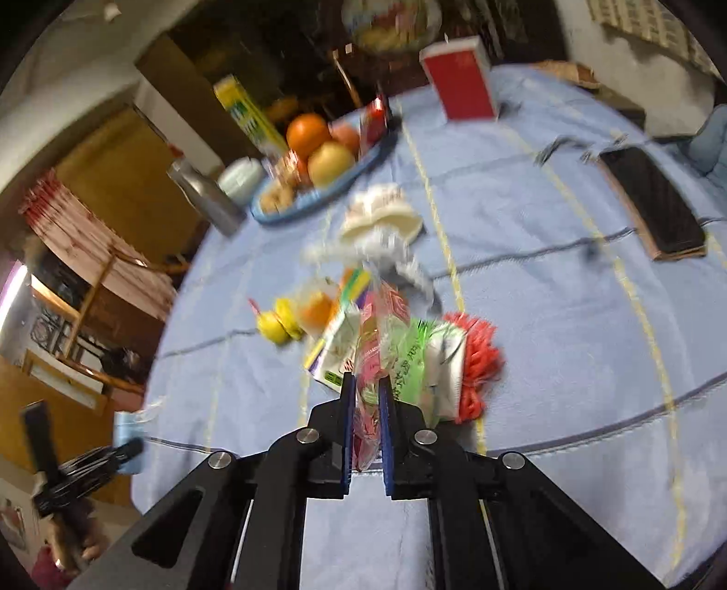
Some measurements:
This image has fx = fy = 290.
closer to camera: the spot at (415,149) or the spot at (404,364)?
The spot at (404,364), by the look of it.

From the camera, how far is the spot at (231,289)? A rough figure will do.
17 inches, roughly.

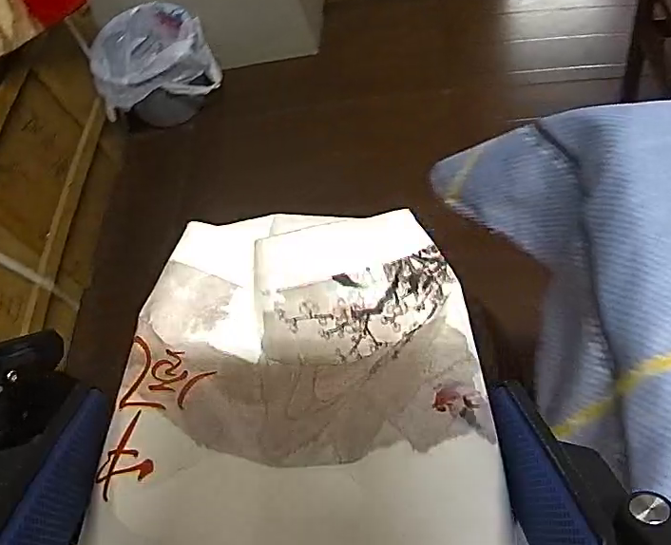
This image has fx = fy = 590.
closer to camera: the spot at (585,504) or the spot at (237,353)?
The spot at (585,504), by the look of it.

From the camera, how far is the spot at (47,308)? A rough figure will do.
41 inches, roughly.

